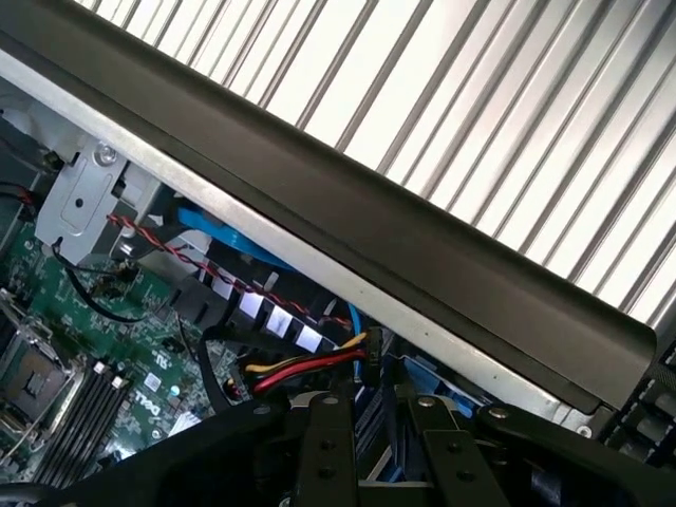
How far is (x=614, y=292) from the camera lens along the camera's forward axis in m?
0.301

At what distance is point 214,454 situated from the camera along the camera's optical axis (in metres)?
0.085

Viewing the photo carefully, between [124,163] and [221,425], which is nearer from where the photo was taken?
[221,425]

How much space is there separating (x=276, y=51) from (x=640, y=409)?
0.380 metres

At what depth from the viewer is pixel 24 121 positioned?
27.9 cm

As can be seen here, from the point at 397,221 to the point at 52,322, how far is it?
359 millimetres

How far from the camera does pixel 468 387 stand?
6.24 inches

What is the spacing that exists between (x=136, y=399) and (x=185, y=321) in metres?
0.082

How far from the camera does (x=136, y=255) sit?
0.200m

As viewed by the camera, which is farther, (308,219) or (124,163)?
(124,163)

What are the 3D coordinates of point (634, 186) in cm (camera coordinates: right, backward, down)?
(21.7, -30.0, -5.2)

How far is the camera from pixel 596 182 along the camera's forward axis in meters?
0.306

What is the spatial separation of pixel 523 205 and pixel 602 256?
0.067 m

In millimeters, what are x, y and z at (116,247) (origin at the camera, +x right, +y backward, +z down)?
(-102, -191, -5)

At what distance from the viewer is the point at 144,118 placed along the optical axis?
0.588 feet

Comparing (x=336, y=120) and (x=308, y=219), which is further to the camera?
(x=336, y=120)

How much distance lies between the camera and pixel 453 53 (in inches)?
12.91
